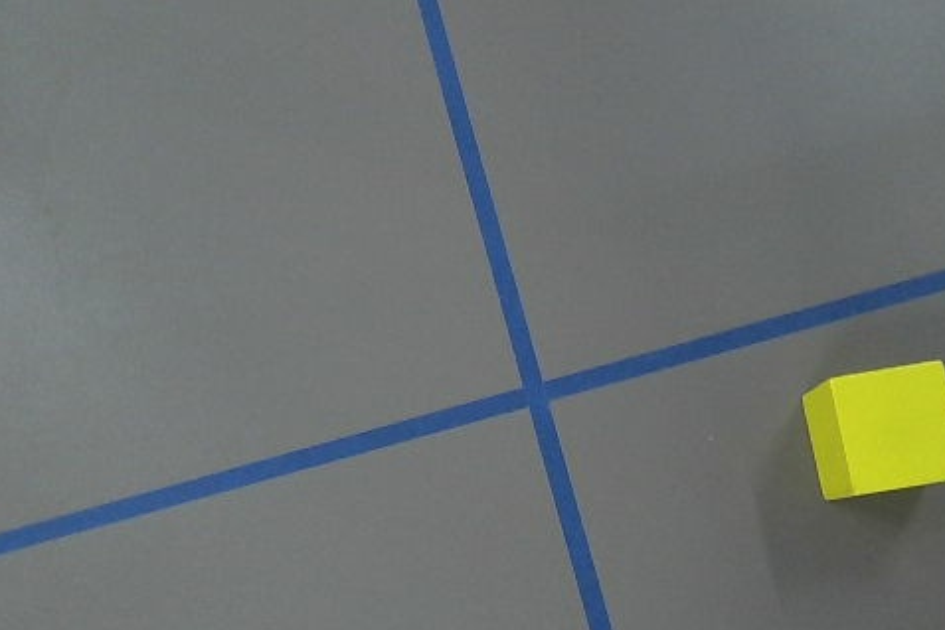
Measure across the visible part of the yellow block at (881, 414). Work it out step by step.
Physical size ≈ 5.0 cm
Edge pixels: (874, 372), (894, 489)
Size in pixels = √((894 - 874)² + (489 - 372)²) = 119 px
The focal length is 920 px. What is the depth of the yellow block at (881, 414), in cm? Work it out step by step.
Depth = focal length × physical size / size in pixels = 920 × 5.0 / 119 = 38.7 cm
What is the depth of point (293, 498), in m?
0.44
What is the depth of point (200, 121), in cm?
46.4
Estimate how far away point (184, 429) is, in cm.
44.5
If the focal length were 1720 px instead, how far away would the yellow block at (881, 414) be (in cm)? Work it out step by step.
Depth = focal length × physical size / size in pixels = 1720 × 5.0 / 119 = 72.3 cm
